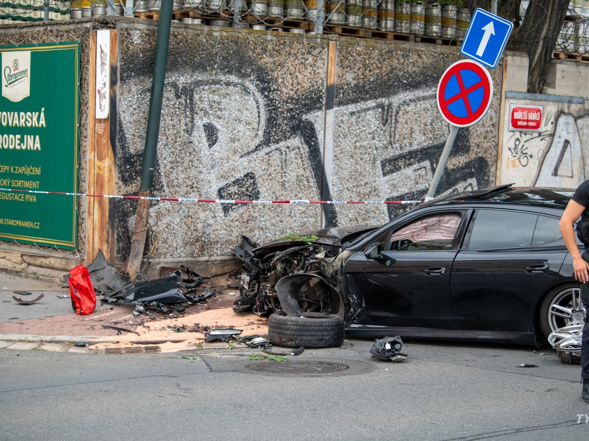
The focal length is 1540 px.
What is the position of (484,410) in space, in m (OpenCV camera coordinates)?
(1.33, 1.33, 10.71)

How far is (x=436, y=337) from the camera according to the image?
14881 mm

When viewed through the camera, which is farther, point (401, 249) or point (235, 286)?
point (235, 286)

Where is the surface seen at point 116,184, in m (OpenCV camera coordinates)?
(-2.34, -0.47, 20.25)

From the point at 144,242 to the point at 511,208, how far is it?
7216 mm

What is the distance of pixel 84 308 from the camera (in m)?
17.8

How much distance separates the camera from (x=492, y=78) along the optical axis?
82.6 ft

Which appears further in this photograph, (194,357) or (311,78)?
(311,78)

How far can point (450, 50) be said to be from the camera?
2478cm

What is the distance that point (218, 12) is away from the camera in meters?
22.2

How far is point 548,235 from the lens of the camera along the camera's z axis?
1409 cm

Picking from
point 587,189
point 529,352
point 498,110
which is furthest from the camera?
point 498,110

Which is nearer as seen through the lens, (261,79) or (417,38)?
(261,79)

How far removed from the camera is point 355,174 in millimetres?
23291

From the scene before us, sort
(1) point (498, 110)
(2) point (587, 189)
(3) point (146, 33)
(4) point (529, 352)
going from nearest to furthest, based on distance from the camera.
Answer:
(2) point (587, 189), (4) point (529, 352), (3) point (146, 33), (1) point (498, 110)

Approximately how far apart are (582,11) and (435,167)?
9.91 meters

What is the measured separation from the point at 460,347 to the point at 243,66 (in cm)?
784

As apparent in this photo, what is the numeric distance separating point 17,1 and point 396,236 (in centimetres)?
1364

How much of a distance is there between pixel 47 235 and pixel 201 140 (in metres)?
2.63

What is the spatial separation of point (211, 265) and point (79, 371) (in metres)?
8.63

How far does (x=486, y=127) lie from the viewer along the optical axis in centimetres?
2523

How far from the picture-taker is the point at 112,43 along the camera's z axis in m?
20.0

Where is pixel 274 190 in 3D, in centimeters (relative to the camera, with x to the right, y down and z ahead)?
(-28, -43, 2224)
